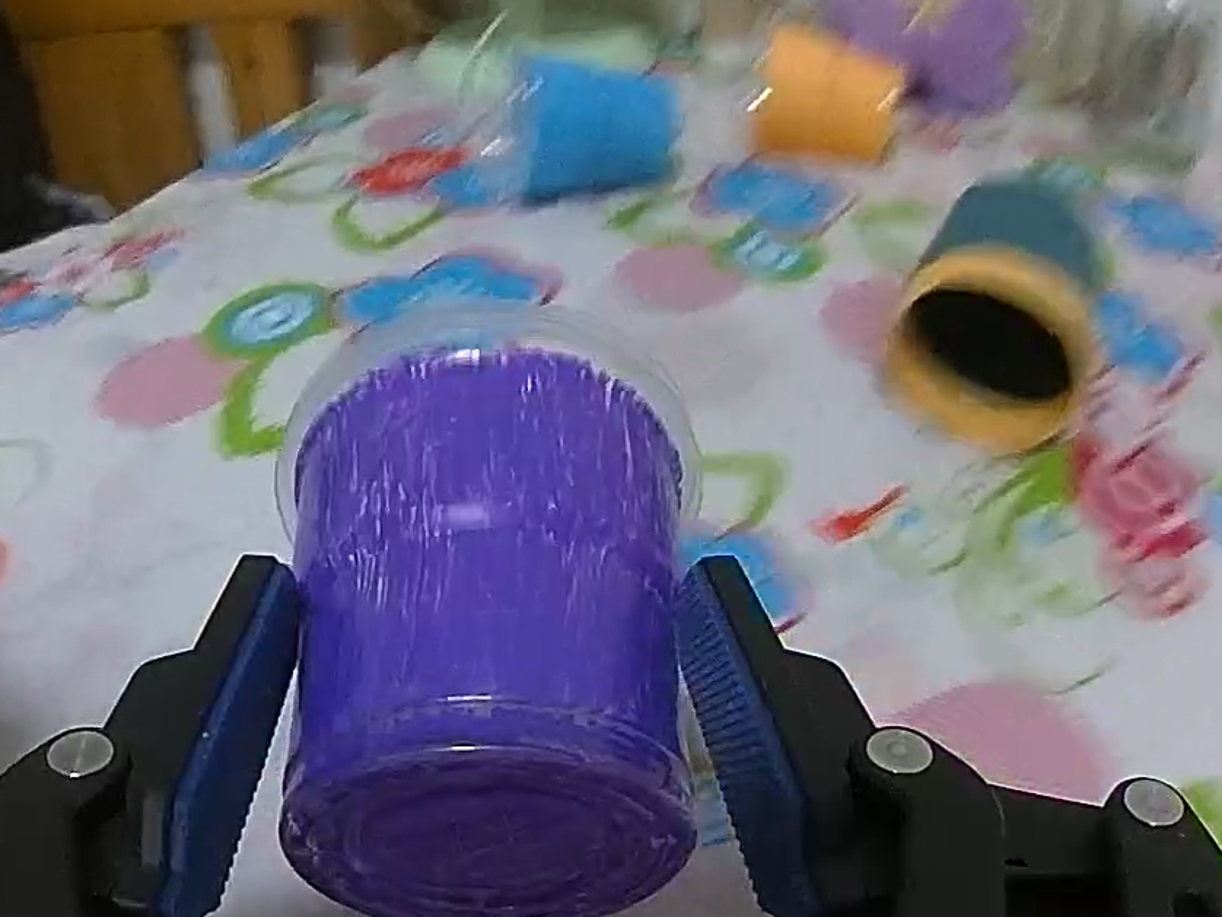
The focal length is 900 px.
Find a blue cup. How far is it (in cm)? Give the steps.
Location: (594, 131)
Edge pixels: (596, 67), (596, 191)
Span in pixels = 191 - 67 = 124 px
True span: about 5.8 cm
Depth = focal length * true span / span in pixels = 900 * 5.8 / 124 = 42.1 cm
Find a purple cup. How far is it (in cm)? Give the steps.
Location: (489, 481)
Edge pixels: (304, 620), (670, 620)
Span in pixels = 670 - 304 = 366 px
True span: about 4.7 cm
Depth = focal length * true span / span in pixels = 900 * 4.7 / 366 = 11.6 cm
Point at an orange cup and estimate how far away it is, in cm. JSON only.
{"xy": [829, 99], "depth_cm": 41.5}
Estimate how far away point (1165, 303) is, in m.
0.303
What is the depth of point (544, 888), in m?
0.100
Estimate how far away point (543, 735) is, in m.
0.089
